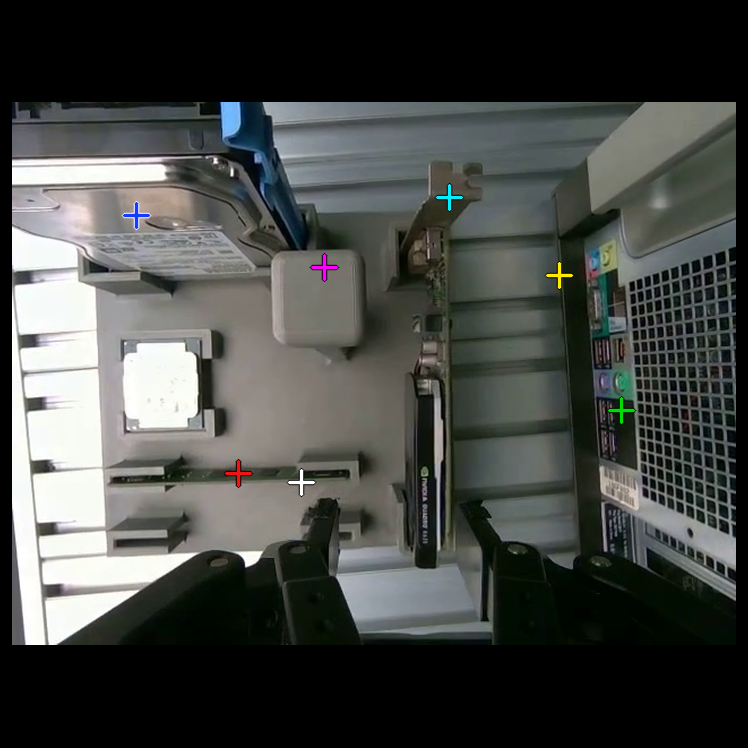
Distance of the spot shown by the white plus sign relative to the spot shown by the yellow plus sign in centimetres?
Roughly 20.2 centimetres
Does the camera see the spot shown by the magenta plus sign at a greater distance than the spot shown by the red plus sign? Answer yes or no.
No
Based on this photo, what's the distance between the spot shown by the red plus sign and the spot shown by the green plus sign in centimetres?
Roughly 22.0 centimetres
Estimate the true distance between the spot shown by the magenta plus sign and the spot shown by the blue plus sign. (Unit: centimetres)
Roughly 7.7 centimetres
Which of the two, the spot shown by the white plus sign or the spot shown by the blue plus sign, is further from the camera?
The spot shown by the white plus sign
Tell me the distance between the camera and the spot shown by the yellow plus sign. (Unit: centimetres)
Roughly 26.8 centimetres
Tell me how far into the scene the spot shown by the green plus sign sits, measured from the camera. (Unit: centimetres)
Roughly 24.1 centimetres
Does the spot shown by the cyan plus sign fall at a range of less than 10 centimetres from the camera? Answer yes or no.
No
